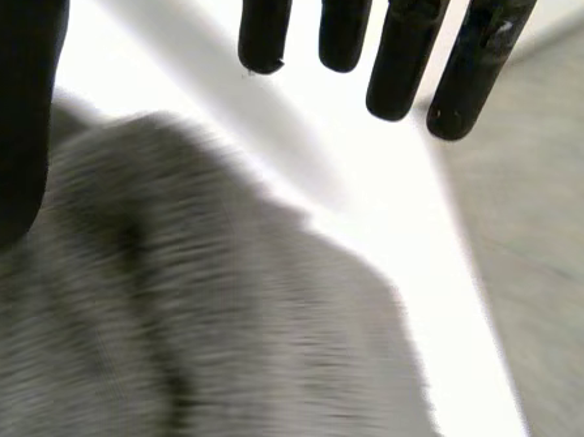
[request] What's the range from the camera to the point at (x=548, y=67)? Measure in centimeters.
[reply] 77.9 cm
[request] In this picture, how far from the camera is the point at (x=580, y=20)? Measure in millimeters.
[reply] 771 mm
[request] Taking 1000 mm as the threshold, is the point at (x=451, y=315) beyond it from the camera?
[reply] no
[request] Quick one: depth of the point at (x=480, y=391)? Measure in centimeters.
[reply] 53.4 cm
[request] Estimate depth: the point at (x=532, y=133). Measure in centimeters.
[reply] 74.9 cm
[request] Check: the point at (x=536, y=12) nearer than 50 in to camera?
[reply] yes
